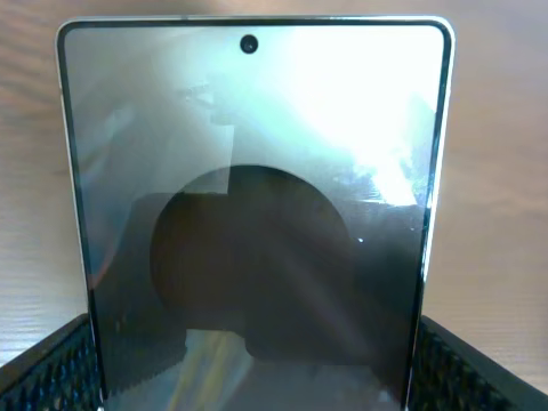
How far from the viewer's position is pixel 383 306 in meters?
0.089

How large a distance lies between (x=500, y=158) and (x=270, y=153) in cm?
34.3

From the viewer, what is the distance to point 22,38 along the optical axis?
0.204m

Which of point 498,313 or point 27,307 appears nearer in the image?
point 27,307

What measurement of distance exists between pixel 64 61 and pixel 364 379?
10.1cm

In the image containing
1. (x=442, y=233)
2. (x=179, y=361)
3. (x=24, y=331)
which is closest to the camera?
(x=179, y=361)

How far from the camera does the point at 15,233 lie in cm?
19.3

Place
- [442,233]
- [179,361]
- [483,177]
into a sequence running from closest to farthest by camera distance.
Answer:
[179,361], [442,233], [483,177]

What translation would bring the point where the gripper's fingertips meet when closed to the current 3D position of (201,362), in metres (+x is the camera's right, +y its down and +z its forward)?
(-0.014, 0.006, -0.002)

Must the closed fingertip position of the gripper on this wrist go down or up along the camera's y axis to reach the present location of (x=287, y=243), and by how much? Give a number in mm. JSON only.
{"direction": "up", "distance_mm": 25}

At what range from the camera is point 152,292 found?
8.8cm

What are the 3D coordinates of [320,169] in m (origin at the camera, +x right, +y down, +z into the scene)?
(0.010, -0.008, 0.080)

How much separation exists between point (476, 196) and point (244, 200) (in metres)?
0.308

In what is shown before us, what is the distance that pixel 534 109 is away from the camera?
0.377m

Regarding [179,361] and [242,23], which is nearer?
[242,23]

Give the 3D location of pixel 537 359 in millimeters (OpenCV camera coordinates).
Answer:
(235, 137, 336)

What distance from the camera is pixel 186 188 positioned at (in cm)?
8.1

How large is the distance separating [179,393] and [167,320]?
0.070ft

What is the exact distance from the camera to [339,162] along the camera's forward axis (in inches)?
3.15

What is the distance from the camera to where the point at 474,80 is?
13.70 inches

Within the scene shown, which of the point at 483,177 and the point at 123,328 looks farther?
the point at 483,177

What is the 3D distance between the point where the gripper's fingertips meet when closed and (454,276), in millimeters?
264

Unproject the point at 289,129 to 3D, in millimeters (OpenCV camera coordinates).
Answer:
(3, -16, 78)

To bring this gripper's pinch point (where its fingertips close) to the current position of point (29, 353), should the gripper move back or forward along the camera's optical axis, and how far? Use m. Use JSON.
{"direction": "back", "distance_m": 0.026}

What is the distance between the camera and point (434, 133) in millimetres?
79

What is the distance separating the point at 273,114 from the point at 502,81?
14.82 inches

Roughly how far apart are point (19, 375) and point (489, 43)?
43.4 cm
